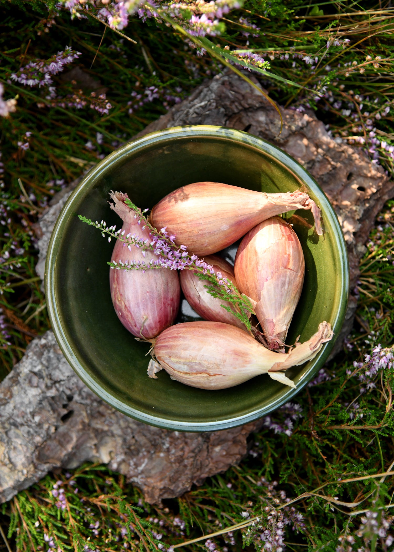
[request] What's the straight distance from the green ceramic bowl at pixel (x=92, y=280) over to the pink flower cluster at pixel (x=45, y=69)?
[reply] roughly 13.8 cm
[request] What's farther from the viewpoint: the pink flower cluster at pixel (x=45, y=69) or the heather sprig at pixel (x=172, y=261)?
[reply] The pink flower cluster lies farther out.
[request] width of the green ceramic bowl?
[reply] About 16.5 cm, judging by the image.
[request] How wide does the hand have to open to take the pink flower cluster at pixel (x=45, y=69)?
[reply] 1.6 cm, roughly.
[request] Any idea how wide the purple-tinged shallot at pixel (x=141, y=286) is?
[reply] Something like 3.7 cm.
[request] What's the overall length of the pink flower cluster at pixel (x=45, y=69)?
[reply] Approximately 4.4 cm.
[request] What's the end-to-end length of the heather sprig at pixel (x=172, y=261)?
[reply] It comes to about 10.1 cm.
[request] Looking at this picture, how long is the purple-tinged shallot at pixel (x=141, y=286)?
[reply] It comes to about 8.2 cm.
